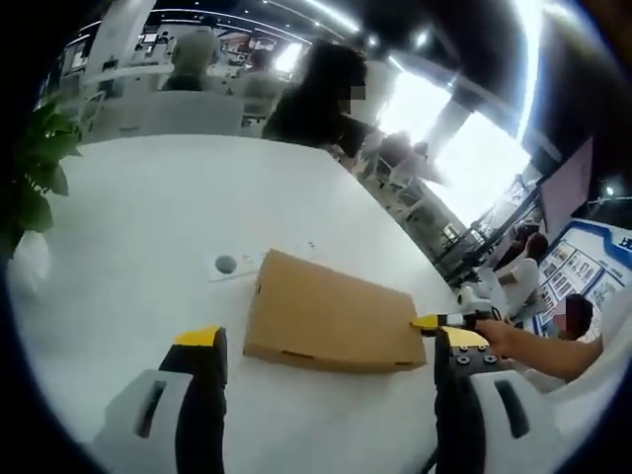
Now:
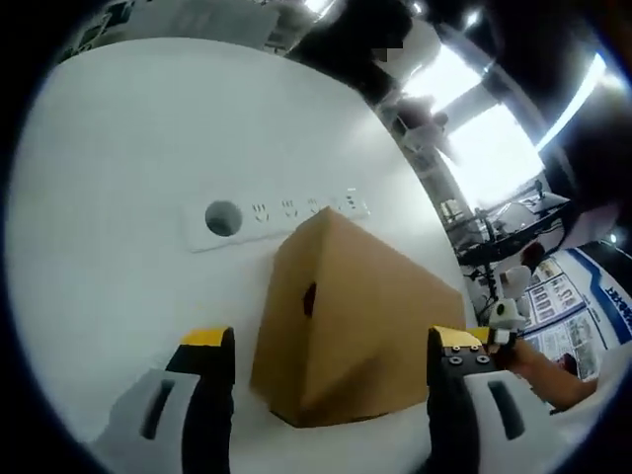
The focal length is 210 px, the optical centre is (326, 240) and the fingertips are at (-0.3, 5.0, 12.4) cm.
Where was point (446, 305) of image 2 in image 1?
[395, 306]
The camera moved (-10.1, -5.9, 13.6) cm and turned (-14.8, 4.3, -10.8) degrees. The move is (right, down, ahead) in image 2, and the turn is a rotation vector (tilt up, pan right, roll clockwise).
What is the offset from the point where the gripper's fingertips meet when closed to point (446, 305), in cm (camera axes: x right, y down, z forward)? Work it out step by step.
In image 1: (395, 306)
Lens distortion: too large to triangulate
Depth ≈ 24.0 cm
Right of the camera ≈ 16.3 cm
Down from the camera ≈ 8.9 cm
Offset = (right, down, depth) − fingertips = (16.3, 8.9, 24.0) − (-0.3, 5.0, 12.4) = (16.6, 3.9, 11.6) cm
Between the fingers? no
